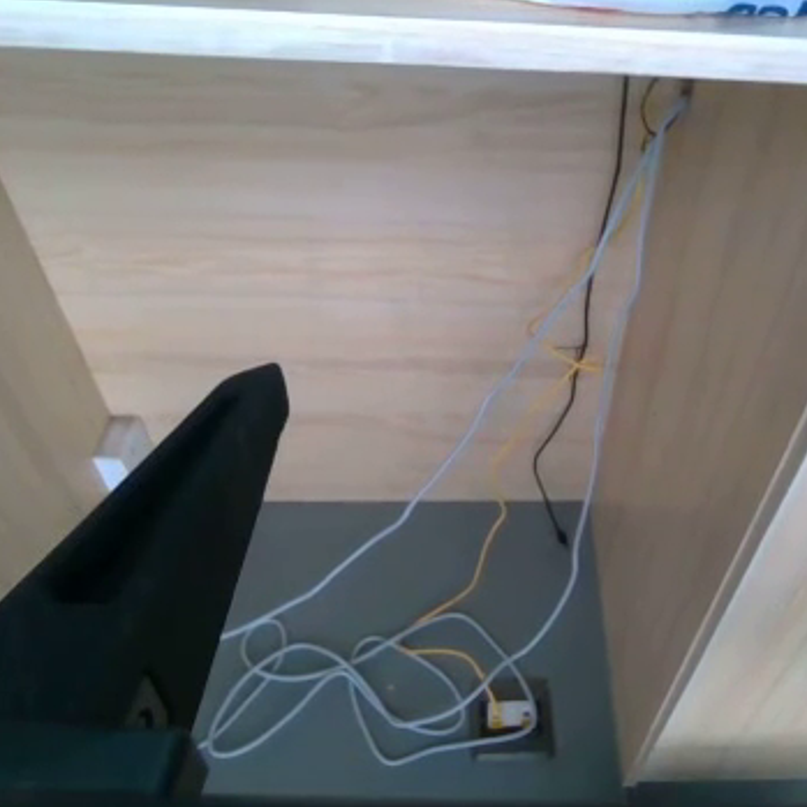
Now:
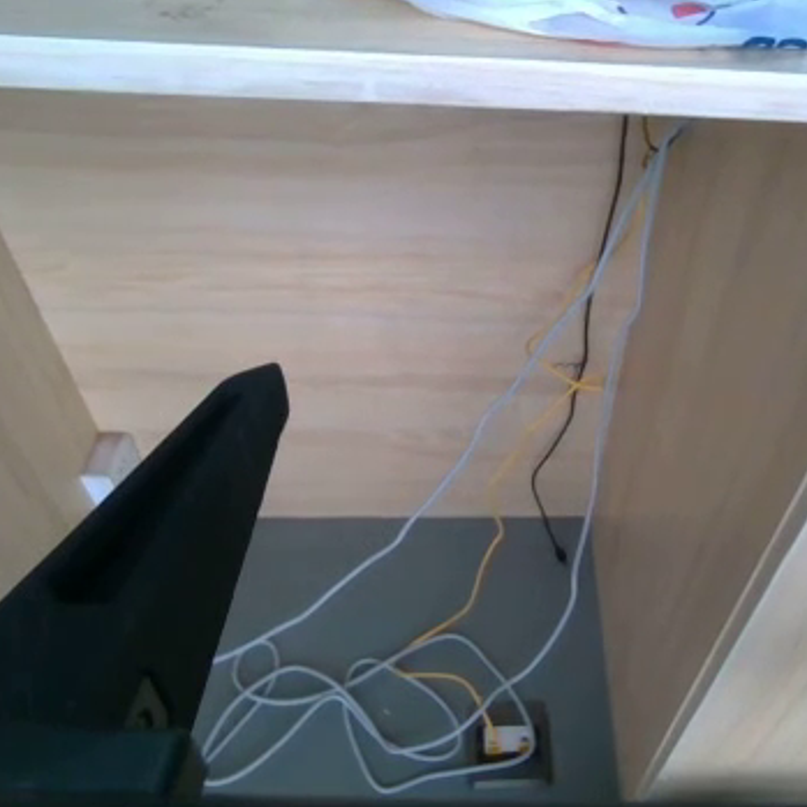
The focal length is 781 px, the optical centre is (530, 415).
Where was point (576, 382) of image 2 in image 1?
[577, 363]
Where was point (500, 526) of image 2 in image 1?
[503, 508]
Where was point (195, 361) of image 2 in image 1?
[204, 347]
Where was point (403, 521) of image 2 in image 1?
[405, 504]
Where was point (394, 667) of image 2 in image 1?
[399, 644]
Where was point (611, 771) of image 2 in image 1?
[610, 743]
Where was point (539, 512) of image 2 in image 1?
[541, 494]
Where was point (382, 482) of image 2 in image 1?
[387, 465]
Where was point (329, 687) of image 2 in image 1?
[336, 664]
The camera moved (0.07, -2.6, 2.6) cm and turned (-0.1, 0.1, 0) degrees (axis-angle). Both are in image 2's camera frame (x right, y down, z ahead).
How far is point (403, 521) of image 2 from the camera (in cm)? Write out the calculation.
Match in image 1: (405, 504)
Lens distortion: small
Without the rotation = (405, 504) rotated by (0.1, -0.1, 0) degrees = (404, 503)
Disparity in y = 503 - 521 = -18 px
Pixels from centre = 503 - 415 = 88 px
Depth = (focal length × move down - pixels from centre × move ahead) / disparity = (781 × (-2.6) - 88 × 2.6) / (-18) = (-2030.6 - 228.8) / (-18) = -2259.4 / (-18) = 125.5 cm
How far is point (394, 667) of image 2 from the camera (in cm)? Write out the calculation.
Match in image 1: (399, 644)
Lens distortion: small
Without the rotation = (399, 644) rotated by (0.1, -0.1, 0) degrees = (398, 643)
Disparity in y = 643 - 667 = -24 px
Pixels from centre = 643 - 415 = 228 px
Depth = (focal length × move down - pixels from centre × move ahead) / disparity = (781 × (-2.6) - 228 × 2.6) / (-24) = (-2030.6 - 592.8) / (-24) = -2623.4 / (-24) = 109.3 cm
